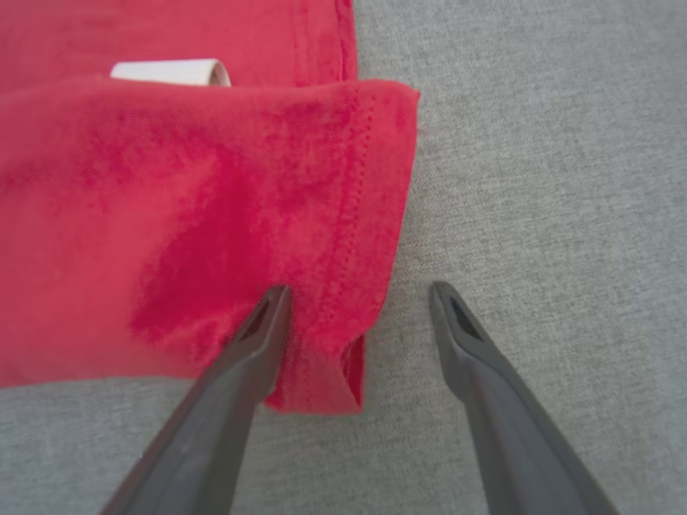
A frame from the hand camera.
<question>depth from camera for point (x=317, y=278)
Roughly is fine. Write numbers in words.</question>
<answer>Ten centimetres</answer>
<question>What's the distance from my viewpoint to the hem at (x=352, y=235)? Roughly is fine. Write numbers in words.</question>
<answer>Ten centimetres</answer>
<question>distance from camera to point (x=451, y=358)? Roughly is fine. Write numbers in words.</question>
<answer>Eight centimetres</answer>
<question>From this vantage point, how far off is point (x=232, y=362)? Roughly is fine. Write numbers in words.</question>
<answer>Eight centimetres</answer>
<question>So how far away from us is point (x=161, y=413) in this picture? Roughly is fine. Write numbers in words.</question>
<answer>Ten centimetres</answer>
